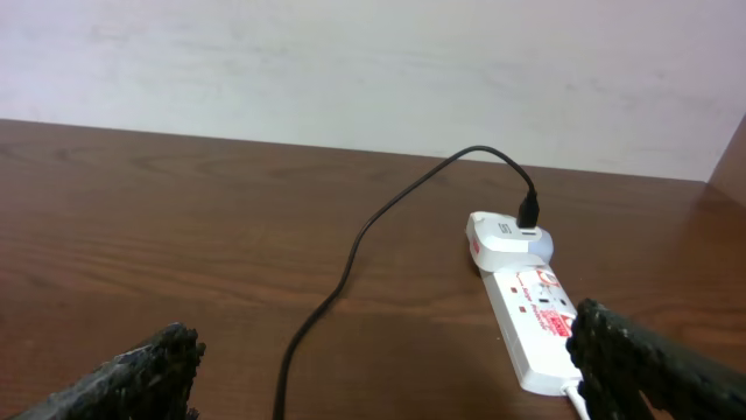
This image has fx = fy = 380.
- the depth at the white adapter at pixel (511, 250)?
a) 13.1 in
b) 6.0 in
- a
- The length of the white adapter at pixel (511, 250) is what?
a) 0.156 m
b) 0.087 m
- a
